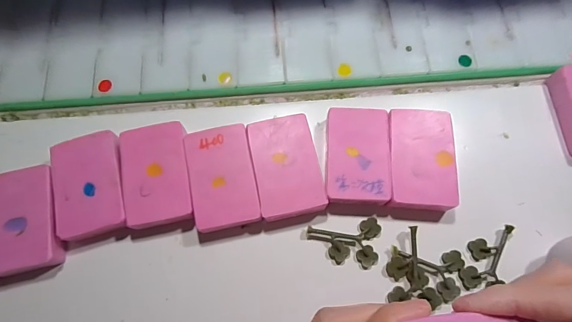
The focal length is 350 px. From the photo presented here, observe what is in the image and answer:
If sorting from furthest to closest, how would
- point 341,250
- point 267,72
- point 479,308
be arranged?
point 267,72
point 341,250
point 479,308

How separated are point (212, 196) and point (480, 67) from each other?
0.232 meters

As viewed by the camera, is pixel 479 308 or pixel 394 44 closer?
pixel 479 308

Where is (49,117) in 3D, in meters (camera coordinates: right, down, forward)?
(-0.189, -0.035, 0.279)

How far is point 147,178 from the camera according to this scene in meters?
0.241

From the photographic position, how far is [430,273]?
0.770ft

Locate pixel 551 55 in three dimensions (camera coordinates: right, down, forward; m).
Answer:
(0.215, -0.085, 0.281)

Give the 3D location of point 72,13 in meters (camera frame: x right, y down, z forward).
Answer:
(-0.184, -0.127, 0.300)

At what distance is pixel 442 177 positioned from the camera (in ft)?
0.782

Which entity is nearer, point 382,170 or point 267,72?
point 382,170

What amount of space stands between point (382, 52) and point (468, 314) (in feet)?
0.677

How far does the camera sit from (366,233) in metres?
0.241

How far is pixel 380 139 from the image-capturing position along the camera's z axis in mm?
248

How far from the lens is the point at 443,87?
0.928 ft

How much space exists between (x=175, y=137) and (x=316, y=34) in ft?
0.467

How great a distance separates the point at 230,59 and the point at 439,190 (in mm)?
186

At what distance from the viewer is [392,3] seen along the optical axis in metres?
0.296

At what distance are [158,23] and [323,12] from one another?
139 millimetres

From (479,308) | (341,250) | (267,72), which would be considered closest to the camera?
(479,308)

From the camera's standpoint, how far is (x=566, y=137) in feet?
0.864

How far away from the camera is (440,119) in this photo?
0.252 metres

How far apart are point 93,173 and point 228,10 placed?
6.72 inches

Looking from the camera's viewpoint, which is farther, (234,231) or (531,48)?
(531,48)
